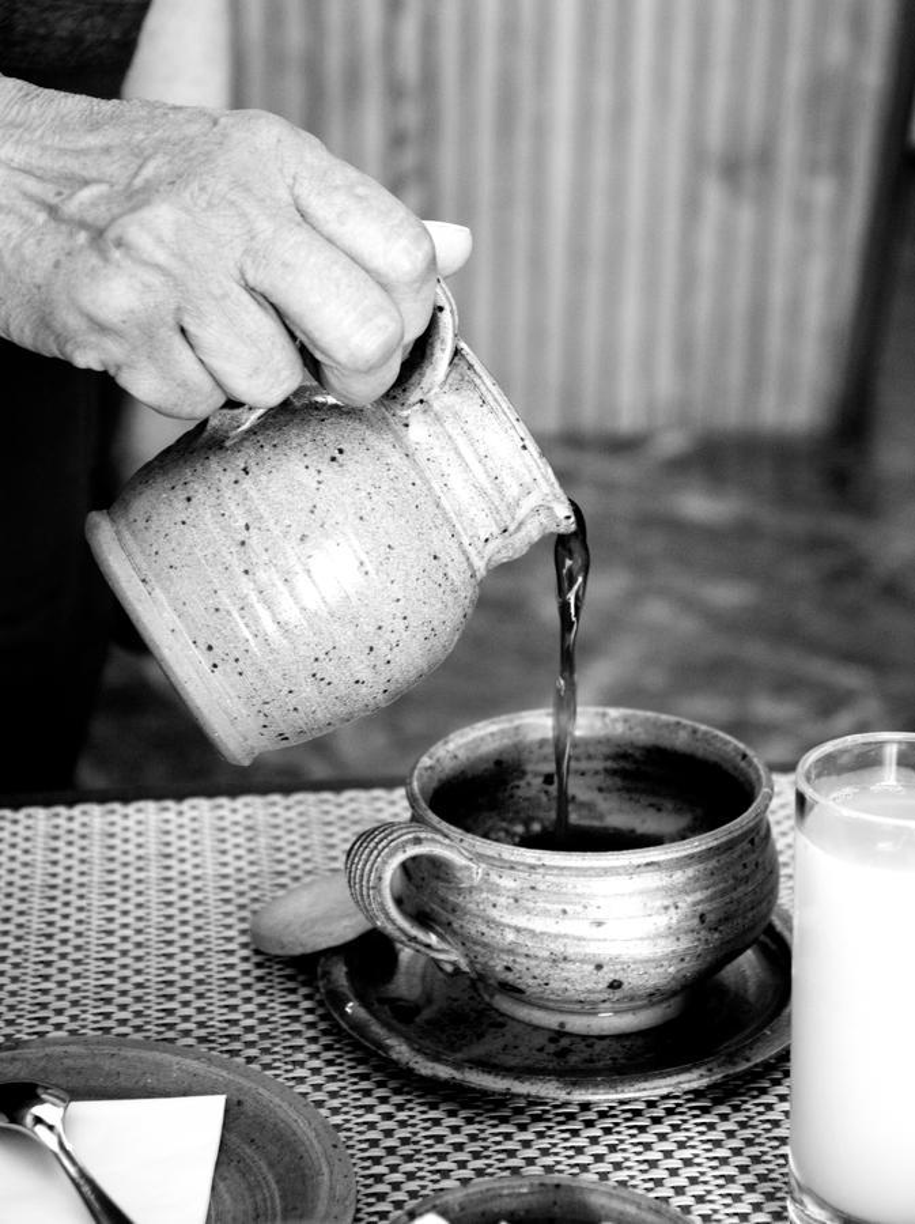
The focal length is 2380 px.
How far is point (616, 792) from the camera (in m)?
0.814
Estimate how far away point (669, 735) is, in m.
0.801
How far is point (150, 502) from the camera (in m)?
0.751
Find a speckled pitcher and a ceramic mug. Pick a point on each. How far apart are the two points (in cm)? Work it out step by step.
Speckled pitcher: pixel (324, 543), depth ≈ 72.8 cm
Ceramic mug: pixel (588, 891), depth ≈ 70.7 cm
Difference in the image plane ≈ 13.1 cm
Depth difference = 72.8 - 70.7 = 2.1 cm
Distance = √(difference in the image plane² + depth difference²) = √(13.1² + 2.1²) = 13.3 cm
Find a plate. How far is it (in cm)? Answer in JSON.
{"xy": [543, 1056], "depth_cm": 73.1}
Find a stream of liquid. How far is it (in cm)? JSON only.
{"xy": [566, 679], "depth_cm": 79.3}
